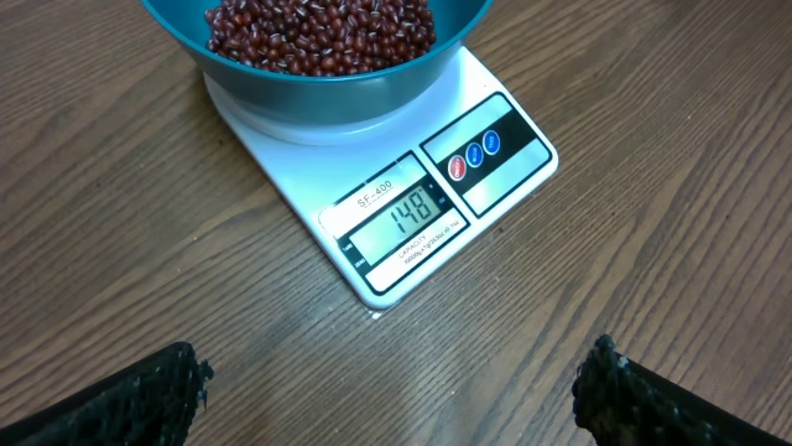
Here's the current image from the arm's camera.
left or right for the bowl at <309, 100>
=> Left
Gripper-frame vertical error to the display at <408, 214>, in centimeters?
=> 2.3 centimetres down
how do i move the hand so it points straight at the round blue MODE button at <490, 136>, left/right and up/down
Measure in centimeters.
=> 5.7 centimetres to the right and 1.2 centimetres up
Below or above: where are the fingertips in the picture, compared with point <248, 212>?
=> Below
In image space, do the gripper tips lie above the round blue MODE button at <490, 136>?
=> No
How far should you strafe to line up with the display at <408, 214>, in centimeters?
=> 0.7 centimetres to the right
